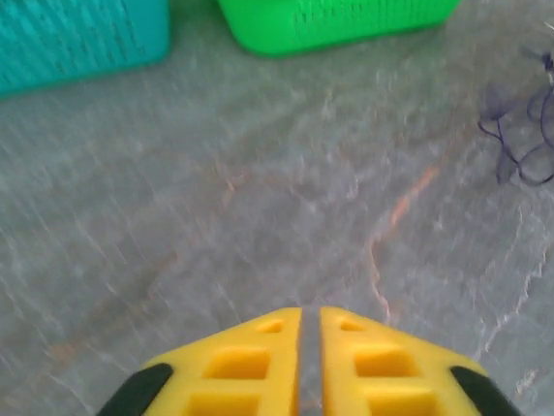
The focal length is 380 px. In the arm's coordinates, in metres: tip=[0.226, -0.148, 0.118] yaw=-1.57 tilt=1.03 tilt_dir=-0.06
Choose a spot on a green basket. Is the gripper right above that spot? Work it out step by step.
Green basket: at (339, 9)
Where the gripper would land: (290, 377)
Error right in the image ≈ 0.027 m
Error up in the image ≈ 0.225 m
Image right, in the arm's axes = (cos(yaw), sin(yaw)) = (cos(-1.57), sin(-1.57)) = (0.001, -1.000)
Image up, in the arm's axes = (-sin(yaw), cos(yaw)) = (1.000, 0.001)
Move = error right · image right + error up · image up = 0.027 · (0.001, -1.000) + 0.225 · (1.000, 0.001) = (0.225, -0.027) m
Goal = tip + move = (0.226, -0.148) + (0.225, -0.027) = (0.451, -0.175) m
Length of the move = √(0.225² + (-0.027)²) = 0.227 m
Lined up (within 0.02 m)? 0.227 ≥ 0.02, so no
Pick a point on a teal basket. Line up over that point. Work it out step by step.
Teal basket: at (77, 28)
Where the gripper would land: (290, 377)
Error right in the image ≈ -0.134 m
Error up in the image ≈ 0.180 m
Image right, in the arm's axes = (cos(yaw), sin(yaw)) = (cos(-1.57), sin(-1.57)) = (0.001, -1.000)
Image up, in the arm's axes = (-sin(yaw), cos(yaw)) = (1.000, 0.001)
Move = error right · image right + error up · image up = -0.134 · (0.001, -1.000) + 0.180 · (1.000, 0.001) = (0.180, 0.134) m
Goal = tip + move = (0.226, -0.148) + (0.180, 0.134) = (0.406, -0.014) m
Length of the move = √(0.180² + 0.134²) = 0.224 m
Already lined up (within 0.02 m)? 0.224 ≥ 0.02, so no
